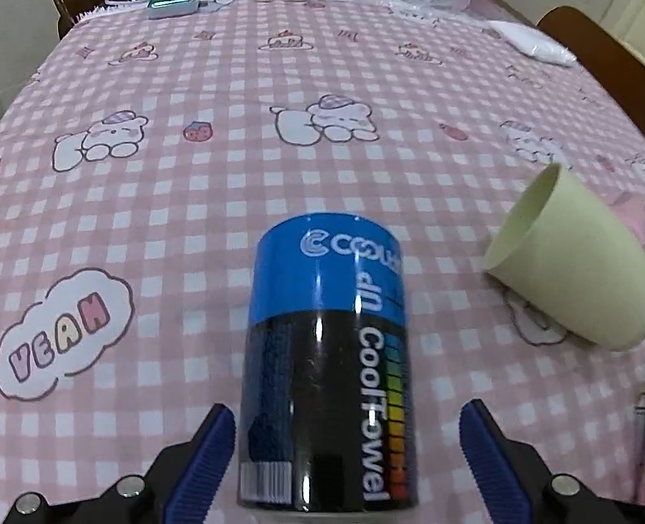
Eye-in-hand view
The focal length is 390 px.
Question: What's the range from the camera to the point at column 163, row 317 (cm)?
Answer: 18.2

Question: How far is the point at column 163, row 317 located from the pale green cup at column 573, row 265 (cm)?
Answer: 20.8

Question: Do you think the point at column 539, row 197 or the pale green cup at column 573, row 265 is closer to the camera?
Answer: pale green cup at column 573, row 265

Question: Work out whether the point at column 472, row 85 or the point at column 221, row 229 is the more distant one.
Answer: point at column 472, row 85

